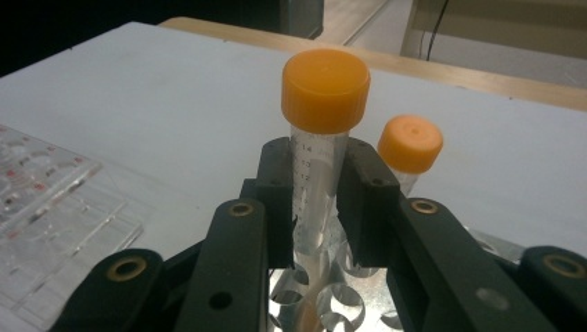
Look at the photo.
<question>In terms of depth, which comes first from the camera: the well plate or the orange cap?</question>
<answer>It looks like the orange cap is nearer.</answer>
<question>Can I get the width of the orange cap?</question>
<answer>I'd say 17 mm.</answer>
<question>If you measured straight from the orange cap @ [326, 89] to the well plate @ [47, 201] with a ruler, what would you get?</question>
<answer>They're about 171 mm apart.</answer>
